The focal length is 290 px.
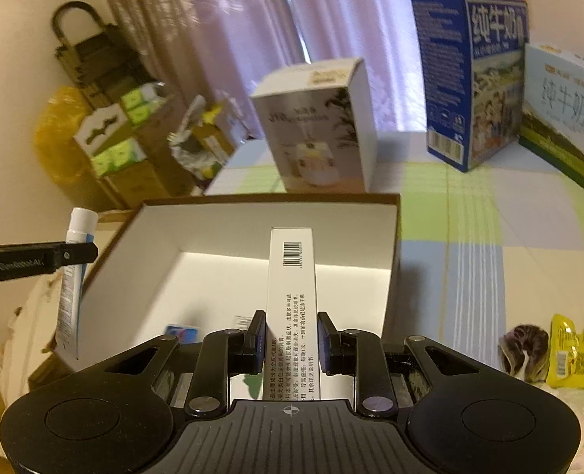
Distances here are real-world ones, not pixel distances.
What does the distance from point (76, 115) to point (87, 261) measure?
1.334 m

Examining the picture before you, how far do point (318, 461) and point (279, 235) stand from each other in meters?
0.129

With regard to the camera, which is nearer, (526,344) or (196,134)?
(526,344)

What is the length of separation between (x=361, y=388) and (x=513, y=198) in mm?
434

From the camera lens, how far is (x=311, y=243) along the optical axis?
0.157m

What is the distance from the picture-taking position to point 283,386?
0.349ft

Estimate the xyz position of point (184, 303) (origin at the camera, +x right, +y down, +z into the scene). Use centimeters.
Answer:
(-14.9, 9.2, 38.7)

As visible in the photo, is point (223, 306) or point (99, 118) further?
point (99, 118)

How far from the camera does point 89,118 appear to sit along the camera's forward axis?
1.078m

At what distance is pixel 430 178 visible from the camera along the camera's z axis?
1.388ft

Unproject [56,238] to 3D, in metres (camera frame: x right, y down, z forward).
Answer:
(-1.263, -0.006, 1.225)

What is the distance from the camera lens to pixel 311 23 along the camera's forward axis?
3.555 feet

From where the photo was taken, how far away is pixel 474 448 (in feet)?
0.121

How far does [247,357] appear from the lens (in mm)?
93

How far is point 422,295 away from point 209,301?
0.871 feet

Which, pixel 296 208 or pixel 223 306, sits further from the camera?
pixel 223 306

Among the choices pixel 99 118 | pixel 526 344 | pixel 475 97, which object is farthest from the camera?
pixel 99 118

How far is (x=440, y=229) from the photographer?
354 millimetres

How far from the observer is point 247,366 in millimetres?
94

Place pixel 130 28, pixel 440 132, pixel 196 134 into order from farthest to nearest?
pixel 130 28, pixel 196 134, pixel 440 132

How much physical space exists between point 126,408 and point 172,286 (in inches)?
15.56

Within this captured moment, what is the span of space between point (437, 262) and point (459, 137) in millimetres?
206

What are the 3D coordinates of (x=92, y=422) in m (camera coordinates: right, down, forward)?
(-0.041, 0.037, 0.041)
